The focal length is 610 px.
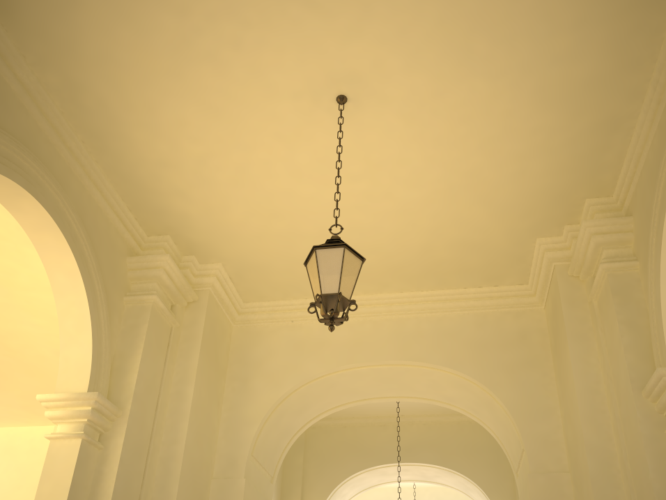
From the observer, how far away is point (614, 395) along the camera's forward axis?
6.20m

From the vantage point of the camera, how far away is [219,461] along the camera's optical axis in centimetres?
777

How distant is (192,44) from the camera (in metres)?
5.72

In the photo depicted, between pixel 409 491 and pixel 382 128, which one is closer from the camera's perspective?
pixel 382 128

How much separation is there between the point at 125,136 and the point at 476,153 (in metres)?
3.62

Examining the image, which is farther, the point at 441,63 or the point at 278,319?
the point at 278,319

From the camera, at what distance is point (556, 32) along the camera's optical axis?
18.0 ft

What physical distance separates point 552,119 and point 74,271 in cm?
503

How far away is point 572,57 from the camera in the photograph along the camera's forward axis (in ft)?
18.6

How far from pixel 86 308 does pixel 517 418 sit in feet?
17.2

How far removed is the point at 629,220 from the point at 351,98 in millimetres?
3221

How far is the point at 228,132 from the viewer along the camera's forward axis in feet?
21.3

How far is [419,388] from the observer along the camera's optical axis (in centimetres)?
884

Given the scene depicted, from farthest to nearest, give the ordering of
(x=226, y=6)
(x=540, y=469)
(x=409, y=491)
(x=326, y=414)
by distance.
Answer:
(x=409, y=491), (x=326, y=414), (x=540, y=469), (x=226, y=6)

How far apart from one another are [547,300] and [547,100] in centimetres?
303

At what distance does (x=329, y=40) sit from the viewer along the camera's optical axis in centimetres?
563

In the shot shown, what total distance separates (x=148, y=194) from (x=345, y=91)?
106 inches

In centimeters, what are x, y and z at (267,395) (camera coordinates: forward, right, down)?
(825, -90, 200)

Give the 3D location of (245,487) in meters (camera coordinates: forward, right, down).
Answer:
(7.50, -1.13, 3.04)

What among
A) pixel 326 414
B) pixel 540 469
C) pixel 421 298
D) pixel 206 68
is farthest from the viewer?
pixel 326 414

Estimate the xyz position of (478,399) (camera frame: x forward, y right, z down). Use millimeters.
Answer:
(8256, 2033, 2068)

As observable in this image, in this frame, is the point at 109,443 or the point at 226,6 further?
the point at 109,443

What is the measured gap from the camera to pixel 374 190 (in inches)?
278
